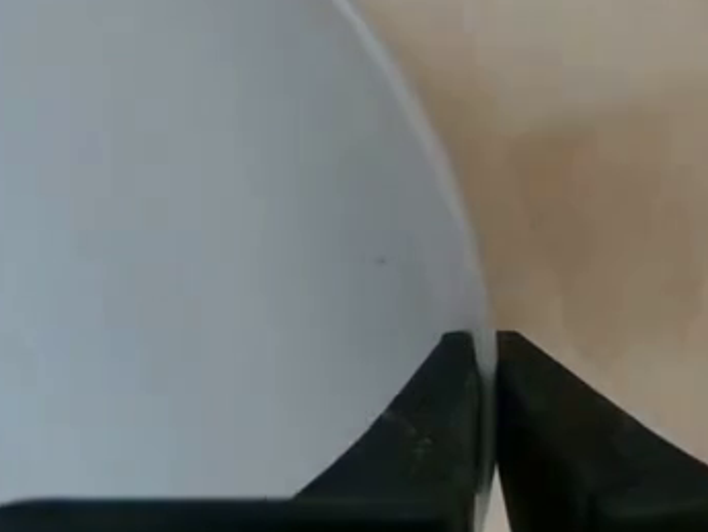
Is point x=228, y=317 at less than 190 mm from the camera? Yes.
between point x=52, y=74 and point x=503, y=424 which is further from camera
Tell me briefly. Point x=52, y=74 is further away.
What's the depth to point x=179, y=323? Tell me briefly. Depth: 149 mm.
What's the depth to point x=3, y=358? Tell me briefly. I'd say 167 mm.
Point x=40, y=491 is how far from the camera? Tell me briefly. Somewhere near 171 mm.
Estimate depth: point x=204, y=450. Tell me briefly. I'd estimate 152 mm.
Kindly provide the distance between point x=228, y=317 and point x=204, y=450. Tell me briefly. Roughly 32 mm.
